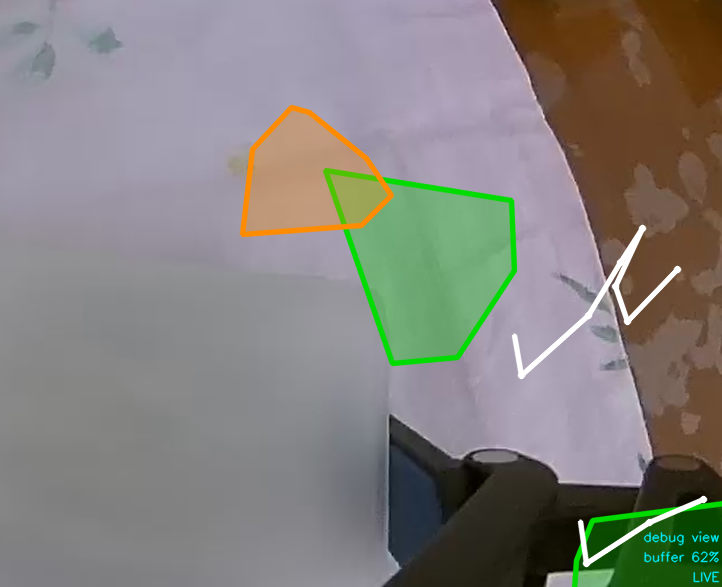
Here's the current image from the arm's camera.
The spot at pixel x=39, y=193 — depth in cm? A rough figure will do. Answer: roughly 17 cm
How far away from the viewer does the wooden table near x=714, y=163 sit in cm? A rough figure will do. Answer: roughly 23 cm
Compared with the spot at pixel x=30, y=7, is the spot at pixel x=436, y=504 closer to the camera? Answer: yes
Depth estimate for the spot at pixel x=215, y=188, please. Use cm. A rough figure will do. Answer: roughly 18 cm
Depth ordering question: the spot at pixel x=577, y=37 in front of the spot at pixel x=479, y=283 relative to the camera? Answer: no
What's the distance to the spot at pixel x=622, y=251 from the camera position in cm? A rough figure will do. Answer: roughly 21 cm
